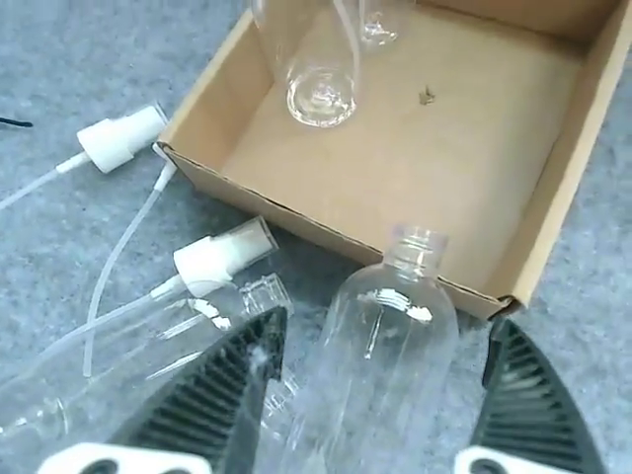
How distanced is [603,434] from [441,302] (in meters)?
0.086

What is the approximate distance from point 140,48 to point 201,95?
0.102 meters

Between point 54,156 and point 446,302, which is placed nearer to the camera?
point 446,302

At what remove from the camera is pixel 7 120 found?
24.9 centimetres

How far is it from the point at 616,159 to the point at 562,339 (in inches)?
3.41

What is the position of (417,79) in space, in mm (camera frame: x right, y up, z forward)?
(45, 80, 225)

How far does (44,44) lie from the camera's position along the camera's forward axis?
270 mm

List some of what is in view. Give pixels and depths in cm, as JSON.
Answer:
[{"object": "cardboard box", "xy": [553, 188], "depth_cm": 16.3}]

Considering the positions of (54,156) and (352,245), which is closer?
(352,245)

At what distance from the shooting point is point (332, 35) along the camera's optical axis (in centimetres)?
24.2

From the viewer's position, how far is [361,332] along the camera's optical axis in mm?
140

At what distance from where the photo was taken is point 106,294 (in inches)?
8.13

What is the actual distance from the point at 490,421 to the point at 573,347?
11.0cm

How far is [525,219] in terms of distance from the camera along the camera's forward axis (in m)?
0.187

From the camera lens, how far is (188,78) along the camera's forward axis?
246 millimetres

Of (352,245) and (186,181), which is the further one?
(186,181)

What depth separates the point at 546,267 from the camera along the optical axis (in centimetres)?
18.6

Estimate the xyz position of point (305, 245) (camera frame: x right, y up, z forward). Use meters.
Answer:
(-0.010, -0.003, 0.202)
